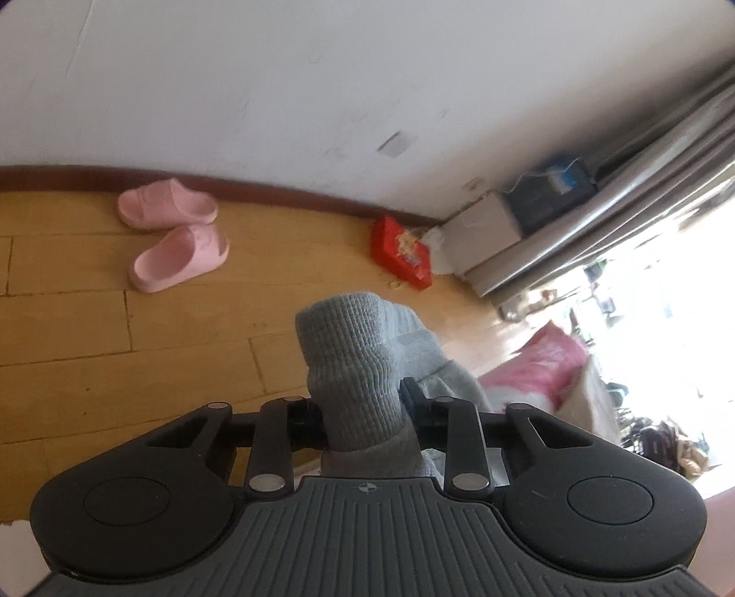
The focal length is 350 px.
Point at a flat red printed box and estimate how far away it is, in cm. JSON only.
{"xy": [402, 253], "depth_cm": 114.9}
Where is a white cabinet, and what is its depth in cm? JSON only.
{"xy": [483, 229], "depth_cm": 138.9}
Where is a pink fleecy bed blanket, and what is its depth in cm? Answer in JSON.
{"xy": [546, 362], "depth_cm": 51.7}
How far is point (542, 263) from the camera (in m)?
1.413
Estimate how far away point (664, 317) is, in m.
1.968
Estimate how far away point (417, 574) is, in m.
0.040
